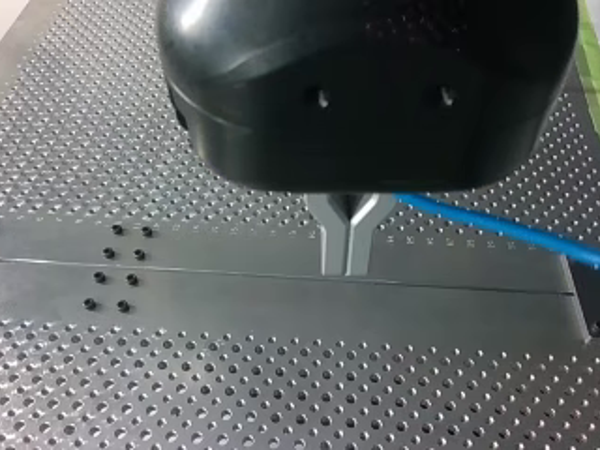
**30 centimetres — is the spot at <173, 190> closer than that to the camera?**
No.

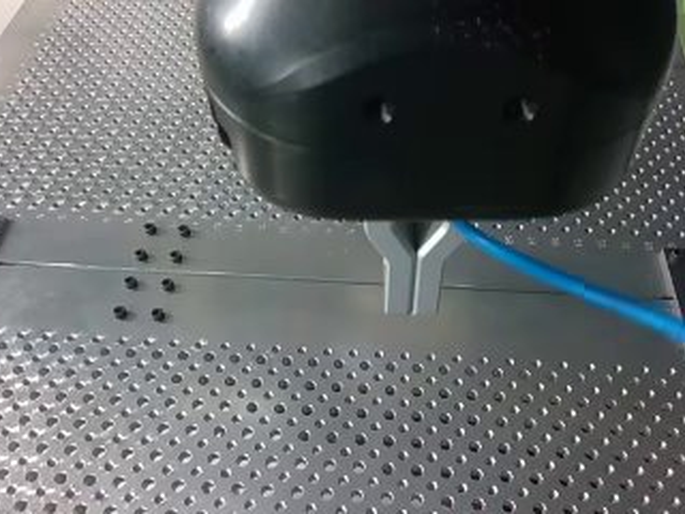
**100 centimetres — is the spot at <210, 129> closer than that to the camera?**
Yes.

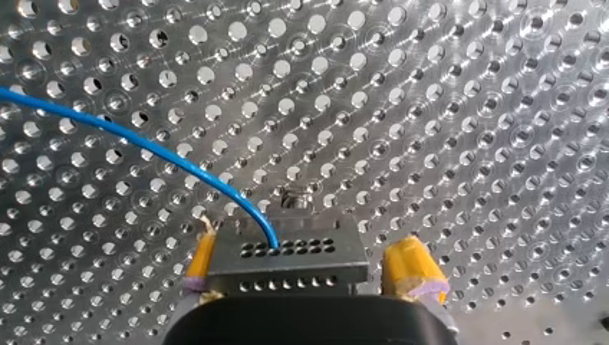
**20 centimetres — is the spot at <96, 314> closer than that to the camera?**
No.

